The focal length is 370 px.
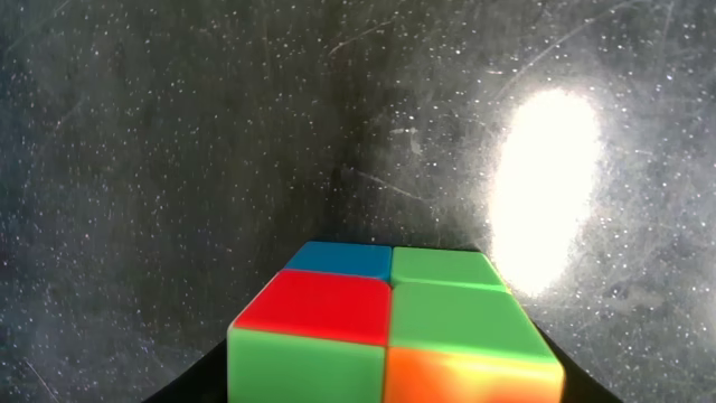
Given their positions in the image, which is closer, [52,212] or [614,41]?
[614,41]

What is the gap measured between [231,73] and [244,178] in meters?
0.029

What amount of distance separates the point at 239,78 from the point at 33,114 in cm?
6.9

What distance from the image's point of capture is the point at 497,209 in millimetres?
96

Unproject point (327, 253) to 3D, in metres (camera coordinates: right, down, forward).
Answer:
(-0.007, 0.012, 0.093)

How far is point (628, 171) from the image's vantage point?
3.54 inches

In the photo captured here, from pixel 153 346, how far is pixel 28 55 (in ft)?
0.319

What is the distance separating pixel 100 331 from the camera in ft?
0.405

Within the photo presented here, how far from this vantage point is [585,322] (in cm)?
9.8

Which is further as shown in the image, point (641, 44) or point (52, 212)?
point (52, 212)

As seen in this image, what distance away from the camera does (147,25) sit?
10.1 cm

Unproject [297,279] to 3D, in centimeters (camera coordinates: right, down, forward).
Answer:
(-1.2, 1.6, 7.8)

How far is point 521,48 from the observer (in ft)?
0.290

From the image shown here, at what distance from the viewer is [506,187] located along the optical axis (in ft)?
0.310

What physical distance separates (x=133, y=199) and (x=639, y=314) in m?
0.147

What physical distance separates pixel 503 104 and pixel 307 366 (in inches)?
2.97

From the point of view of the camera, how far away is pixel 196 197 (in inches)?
4.26

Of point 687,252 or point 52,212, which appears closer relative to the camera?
point 687,252

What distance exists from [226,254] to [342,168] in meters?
0.044

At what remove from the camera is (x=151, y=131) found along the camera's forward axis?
0.107 metres

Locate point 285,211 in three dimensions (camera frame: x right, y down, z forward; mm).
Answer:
(-20, 2, 105)
